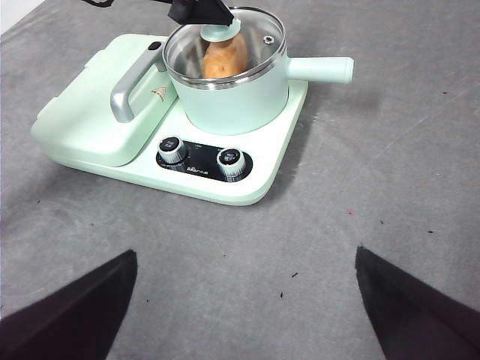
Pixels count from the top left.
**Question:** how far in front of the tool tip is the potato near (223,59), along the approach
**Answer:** Estimated 34.2 cm.

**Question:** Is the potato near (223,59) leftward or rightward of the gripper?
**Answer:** It's left for the potato near (223,59).

